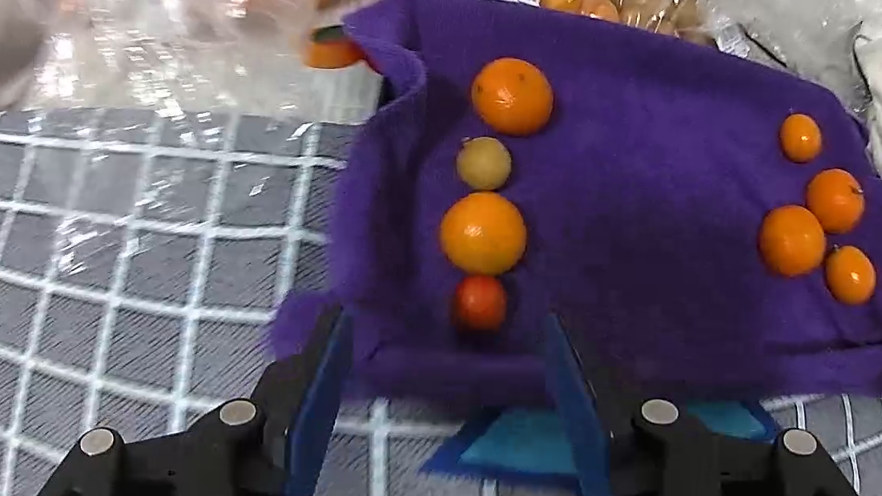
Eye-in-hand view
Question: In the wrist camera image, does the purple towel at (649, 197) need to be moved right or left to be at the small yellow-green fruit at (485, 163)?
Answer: Left

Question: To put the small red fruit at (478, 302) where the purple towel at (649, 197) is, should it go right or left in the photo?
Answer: Right

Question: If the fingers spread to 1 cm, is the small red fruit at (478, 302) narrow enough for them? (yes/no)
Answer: No

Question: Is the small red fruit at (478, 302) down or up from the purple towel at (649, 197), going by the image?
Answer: Down

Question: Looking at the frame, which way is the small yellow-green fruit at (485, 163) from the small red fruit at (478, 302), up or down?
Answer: Up

